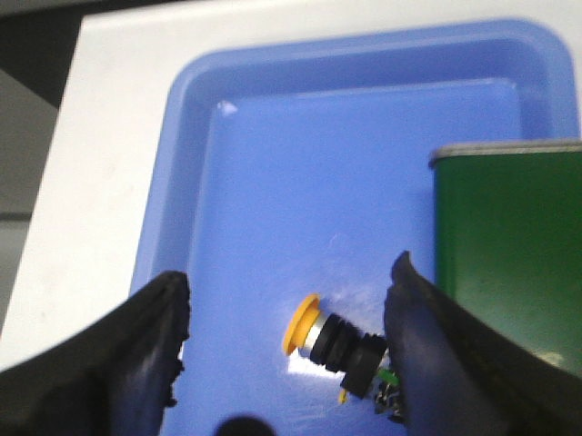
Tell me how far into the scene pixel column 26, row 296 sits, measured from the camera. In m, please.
About 0.34 m.
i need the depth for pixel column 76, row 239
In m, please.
I'd say 0.34 m.
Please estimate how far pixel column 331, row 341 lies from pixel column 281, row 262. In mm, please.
Straight line: 68 mm.
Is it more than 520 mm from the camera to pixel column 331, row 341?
No
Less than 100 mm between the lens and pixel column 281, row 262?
No
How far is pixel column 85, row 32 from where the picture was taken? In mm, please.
417 mm from the camera.
